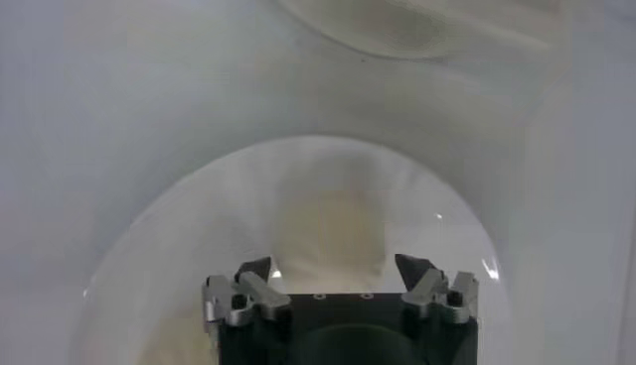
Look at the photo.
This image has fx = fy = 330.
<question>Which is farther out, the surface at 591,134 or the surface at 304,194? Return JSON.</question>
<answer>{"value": "surface at 591,134"}</answer>
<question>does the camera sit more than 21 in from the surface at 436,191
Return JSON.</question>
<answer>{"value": false}</answer>
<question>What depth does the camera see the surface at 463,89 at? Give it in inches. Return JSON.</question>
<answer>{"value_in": 10.9}</answer>
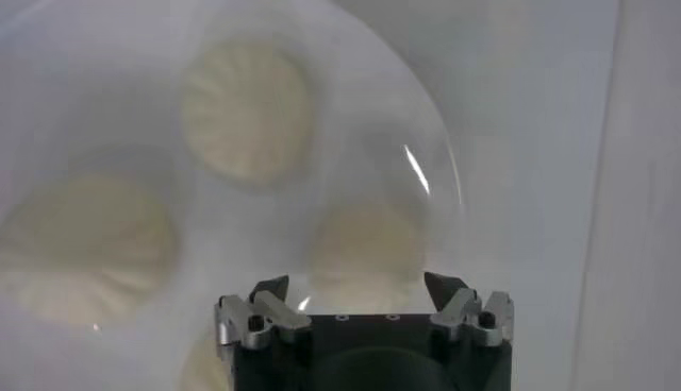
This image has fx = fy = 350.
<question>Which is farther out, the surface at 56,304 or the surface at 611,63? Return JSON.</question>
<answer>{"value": "surface at 611,63"}</answer>
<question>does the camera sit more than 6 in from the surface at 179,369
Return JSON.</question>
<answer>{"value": true}</answer>
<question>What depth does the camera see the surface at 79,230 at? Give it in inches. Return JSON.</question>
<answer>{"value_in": 7.5}</answer>
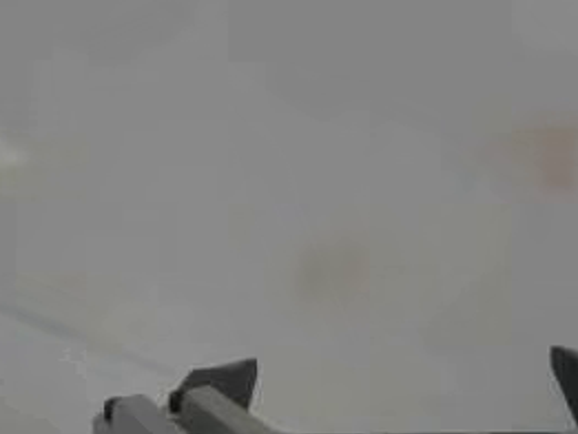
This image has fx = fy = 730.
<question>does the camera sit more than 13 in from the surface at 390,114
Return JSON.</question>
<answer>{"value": true}</answer>
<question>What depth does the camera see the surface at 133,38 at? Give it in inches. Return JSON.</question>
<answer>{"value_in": 26.5}</answer>
